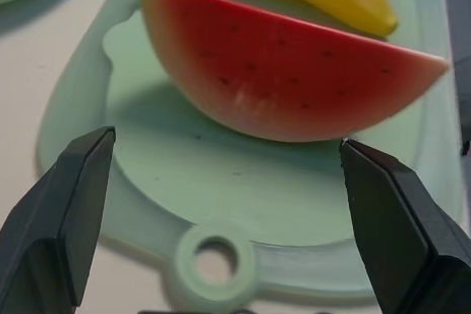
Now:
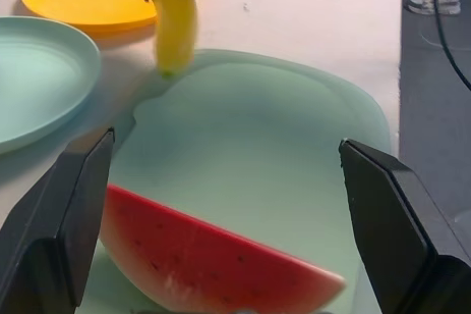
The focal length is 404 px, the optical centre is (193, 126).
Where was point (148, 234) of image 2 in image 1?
[217, 41]
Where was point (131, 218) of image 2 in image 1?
[198, 24]
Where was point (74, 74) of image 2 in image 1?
out of view
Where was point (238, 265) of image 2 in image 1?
[324, 63]
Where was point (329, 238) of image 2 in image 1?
hidden
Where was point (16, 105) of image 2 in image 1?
out of view
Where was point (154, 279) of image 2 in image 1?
[221, 96]
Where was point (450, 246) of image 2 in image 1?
on the gripper
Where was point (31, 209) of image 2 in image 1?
on the gripper
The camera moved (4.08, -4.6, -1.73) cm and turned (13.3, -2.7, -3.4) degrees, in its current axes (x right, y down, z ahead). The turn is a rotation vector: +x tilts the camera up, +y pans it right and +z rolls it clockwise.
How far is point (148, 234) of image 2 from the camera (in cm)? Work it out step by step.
In image 1: (217, 41)
Lens distortion: small
With the camera's turn undone = (217, 41) rotated by (-13.3, 2.7, 3.4) degrees = (238, 138)
Disparity in y = 138 − 234 = -96 px
Pixels from centre = 138 − 126 = 12 px
Depth = (focal length × move down − pixels from centre × move ahead) / disparity = (404 × (-4.6) − 12 × (-1.73)) / (-96) = (-1858.4 − (-20.76)) / (-96) = -1837.64 / (-96) = 19.1 cm
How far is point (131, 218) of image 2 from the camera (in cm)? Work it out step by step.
In image 1: (198, 24)
Lens distortion: small
With the camera's turn undone = (198, 24) rotated by (-13.3, 2.7, 3.4) degrees = (220, 121)
Disparity in y = 121 − 218 = -97 px
Pixels from centre = 121 − 126 = -5 px
Depth = (focal length × move down − pixels from centre × move ahead) / disparity = (404 × (-4.6) − (-5) × (-1.73)) / (-97) = (-1858.4 − 8.65) / (-97) = -1867.05 / (-97) = 19.2 cm
